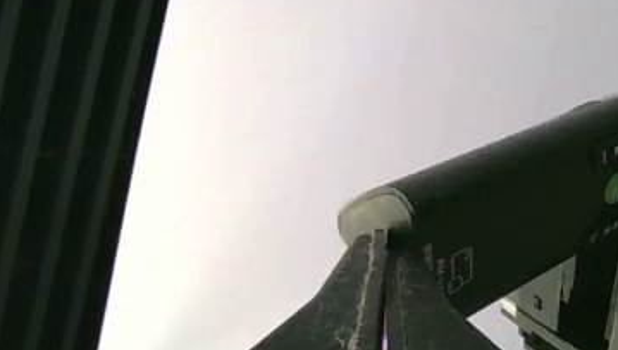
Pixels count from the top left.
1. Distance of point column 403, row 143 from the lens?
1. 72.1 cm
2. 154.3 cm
1. 72.1 cm
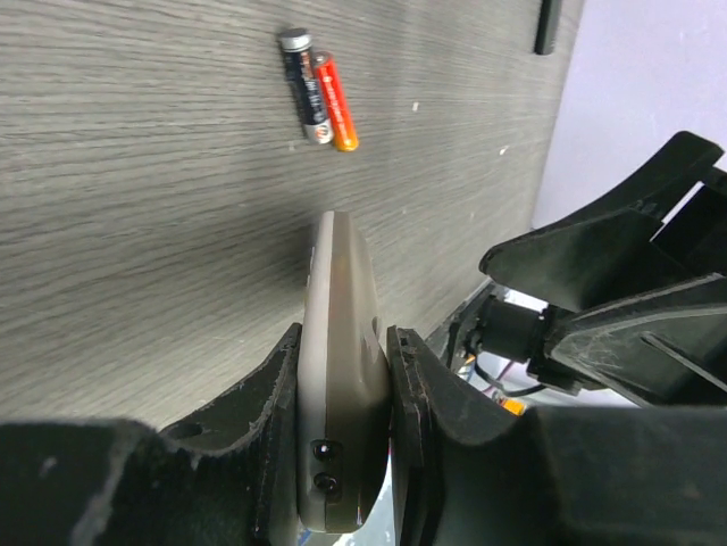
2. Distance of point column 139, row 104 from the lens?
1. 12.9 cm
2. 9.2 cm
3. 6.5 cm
1. 12.9 cm
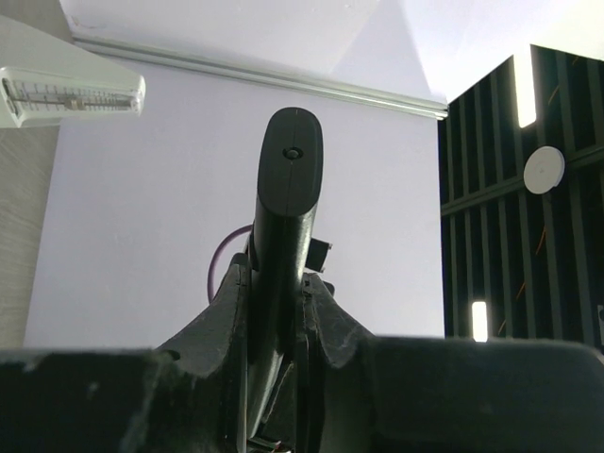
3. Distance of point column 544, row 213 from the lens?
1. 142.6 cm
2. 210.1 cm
2. 210.1 cm
